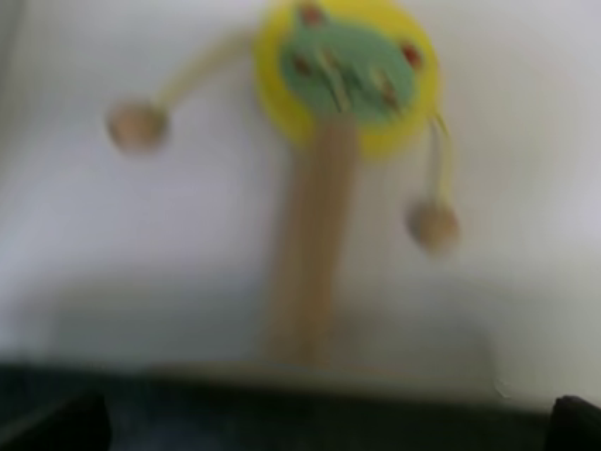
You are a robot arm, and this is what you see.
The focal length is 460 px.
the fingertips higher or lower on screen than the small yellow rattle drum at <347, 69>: Lower
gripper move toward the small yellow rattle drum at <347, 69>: Right 0.4 centimeters, up 5.9 centimeters, forward 6.6 centimeters
